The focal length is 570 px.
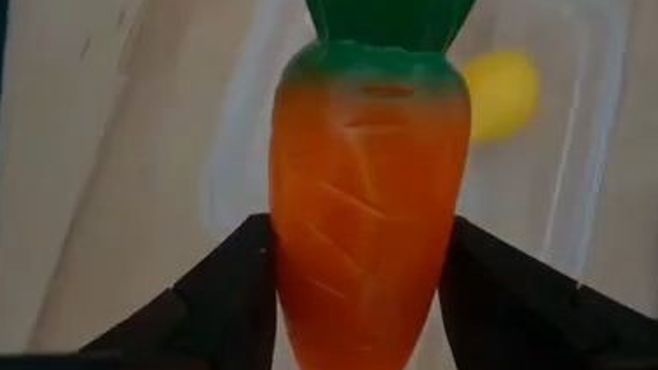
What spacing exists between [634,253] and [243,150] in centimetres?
24.6

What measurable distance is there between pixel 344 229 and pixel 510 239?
260 millimetres

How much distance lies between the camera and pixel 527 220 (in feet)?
1.079

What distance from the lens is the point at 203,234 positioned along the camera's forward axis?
272 mm

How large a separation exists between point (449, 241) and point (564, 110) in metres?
0.281

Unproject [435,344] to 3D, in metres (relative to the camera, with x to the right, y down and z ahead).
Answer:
(0.056, 0.084, 0.307)

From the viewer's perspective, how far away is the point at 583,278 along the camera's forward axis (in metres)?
0.339

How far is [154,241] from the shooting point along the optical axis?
26.5cm

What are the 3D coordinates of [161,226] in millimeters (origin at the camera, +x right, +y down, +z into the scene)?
(-79, 19, 266)

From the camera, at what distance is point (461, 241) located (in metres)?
0.094

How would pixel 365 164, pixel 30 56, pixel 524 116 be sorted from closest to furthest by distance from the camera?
pixel 365 164 → pixel 30 56 → pixel 524 116

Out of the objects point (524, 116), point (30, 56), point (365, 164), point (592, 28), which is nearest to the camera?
point (365, 164)

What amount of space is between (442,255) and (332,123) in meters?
0.031

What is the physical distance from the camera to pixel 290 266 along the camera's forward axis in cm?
9.4

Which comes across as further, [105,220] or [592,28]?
[592,28]

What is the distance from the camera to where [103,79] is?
0.858 ft

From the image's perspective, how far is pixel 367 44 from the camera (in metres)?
0.084

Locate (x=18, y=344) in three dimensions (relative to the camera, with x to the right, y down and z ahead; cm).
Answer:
(-13.6, 7.0, 24.4)

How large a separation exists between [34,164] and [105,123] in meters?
0.036

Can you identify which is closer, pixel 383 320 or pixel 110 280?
pixel 383 320

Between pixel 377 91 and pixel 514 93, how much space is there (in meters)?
0.223

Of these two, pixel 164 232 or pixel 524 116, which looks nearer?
pixel 164 232

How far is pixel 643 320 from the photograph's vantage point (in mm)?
68
